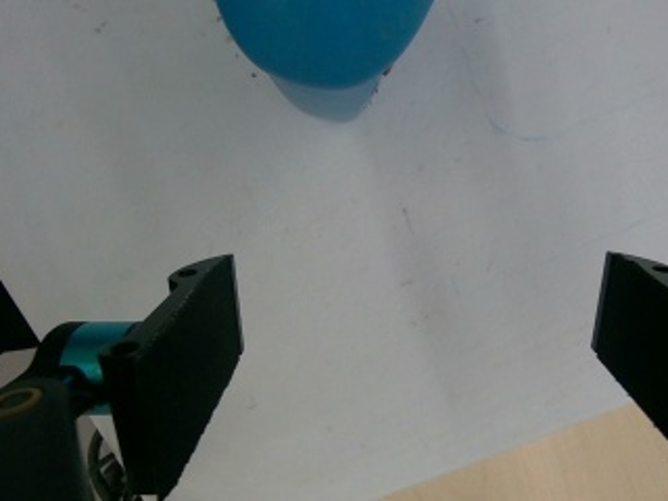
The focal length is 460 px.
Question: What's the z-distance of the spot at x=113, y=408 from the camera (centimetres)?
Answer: Roughly 6.8 centimetres

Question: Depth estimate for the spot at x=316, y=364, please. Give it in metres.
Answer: Roughly 0.296 metres

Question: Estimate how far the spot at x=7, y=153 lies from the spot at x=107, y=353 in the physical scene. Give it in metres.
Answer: Roughly 0.259 metres

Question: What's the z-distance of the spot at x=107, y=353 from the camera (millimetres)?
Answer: Roughly 67 millimetres

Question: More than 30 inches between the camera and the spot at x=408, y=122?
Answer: No

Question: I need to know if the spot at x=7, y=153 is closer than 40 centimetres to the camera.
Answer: Yes

